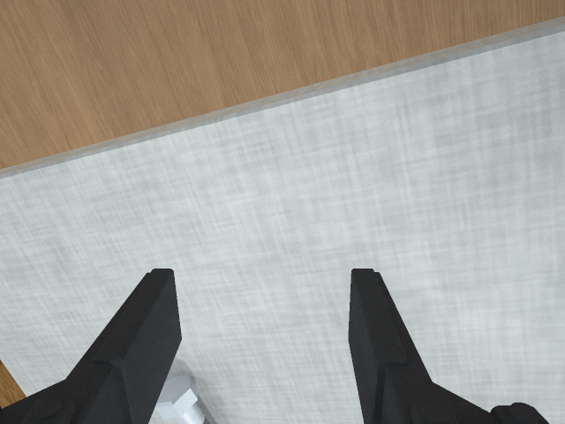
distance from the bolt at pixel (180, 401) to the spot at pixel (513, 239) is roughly 9 in
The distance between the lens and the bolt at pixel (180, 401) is 11 in.
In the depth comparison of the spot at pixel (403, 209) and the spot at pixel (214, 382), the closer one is the spot at pixel (403, 209).
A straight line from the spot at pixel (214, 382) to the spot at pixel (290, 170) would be 7 in long.
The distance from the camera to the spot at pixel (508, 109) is 7 in.
